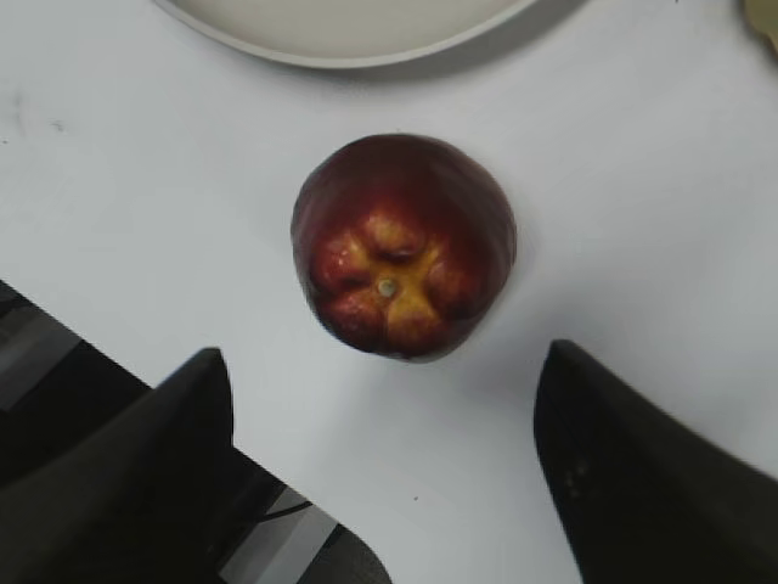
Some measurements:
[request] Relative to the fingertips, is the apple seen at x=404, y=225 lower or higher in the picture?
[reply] higher
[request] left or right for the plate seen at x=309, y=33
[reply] left
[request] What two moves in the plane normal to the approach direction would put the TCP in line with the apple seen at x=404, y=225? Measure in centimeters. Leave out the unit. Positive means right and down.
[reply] +0.6, -2.1
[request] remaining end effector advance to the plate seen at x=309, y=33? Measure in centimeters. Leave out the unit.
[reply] 12.0
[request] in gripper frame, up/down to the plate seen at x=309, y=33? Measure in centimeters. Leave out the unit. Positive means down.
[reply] -6.2
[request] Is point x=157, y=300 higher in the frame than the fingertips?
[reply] yes
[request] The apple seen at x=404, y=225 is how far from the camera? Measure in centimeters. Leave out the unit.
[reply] 15.2
